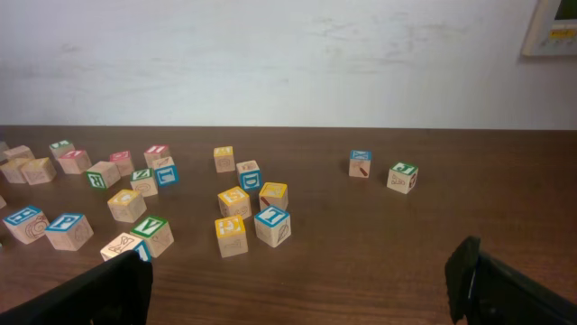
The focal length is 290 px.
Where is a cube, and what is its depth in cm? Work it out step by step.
Pixel: (68, 230)
Endpoints: (59, 217), (79, 247)
Size in the image = √((79 − 59)² + (247 − 217)²) = 36 px
Physical size ≈ 4.3 cm
Distance from the camera = focal length × physical size ÷ size in the image = 290 × 4.3 ÷ 36 = 34.6 cm
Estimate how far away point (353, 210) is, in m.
0.383
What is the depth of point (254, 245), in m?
0.337
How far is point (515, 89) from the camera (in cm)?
54.5
